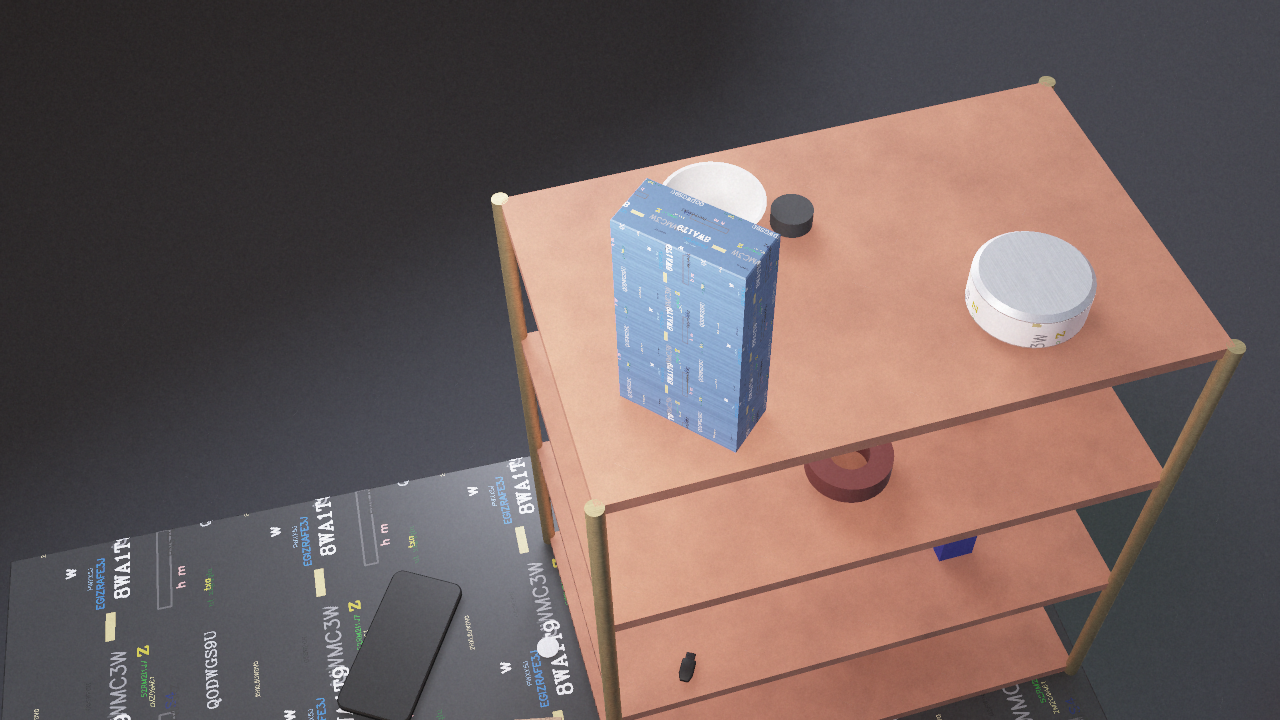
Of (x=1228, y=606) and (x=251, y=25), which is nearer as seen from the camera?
(x=1228, y=606)

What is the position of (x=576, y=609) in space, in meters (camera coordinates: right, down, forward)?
(-0.064, 0.252, 1.380)

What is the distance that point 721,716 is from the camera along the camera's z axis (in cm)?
130.6

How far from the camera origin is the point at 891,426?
0.906 metres

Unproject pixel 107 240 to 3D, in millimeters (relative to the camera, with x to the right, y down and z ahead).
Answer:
(-1112, -249, 2852)

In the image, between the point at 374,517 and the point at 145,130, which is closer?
the point at 374,517

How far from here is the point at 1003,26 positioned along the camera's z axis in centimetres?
321.3

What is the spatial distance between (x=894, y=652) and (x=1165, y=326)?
512 millimetres

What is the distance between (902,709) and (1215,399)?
1.564 ft

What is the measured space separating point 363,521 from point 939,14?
2.277 m

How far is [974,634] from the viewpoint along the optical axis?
4.437 feet

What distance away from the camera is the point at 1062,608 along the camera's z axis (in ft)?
7.475

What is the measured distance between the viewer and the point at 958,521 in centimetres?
105.1

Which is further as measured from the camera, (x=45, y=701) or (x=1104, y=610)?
(x=45, y=701)

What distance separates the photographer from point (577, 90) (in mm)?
3108

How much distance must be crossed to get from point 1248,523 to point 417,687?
1642 mm

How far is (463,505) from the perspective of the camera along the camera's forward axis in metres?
1.472
